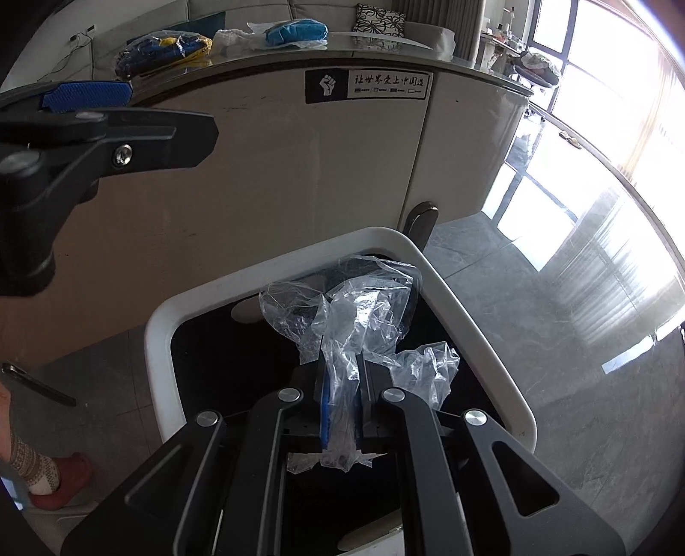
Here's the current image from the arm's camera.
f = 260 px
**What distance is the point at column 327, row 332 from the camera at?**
11.7 centimetres

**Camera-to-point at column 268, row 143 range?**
17.2 centimetres

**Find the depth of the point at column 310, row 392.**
8.2 centimetres

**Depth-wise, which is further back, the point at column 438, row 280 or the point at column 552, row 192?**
the point at column 552, row 192

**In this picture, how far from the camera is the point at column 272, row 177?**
19.9 centimetres

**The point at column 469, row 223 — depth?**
63.2 centimetres

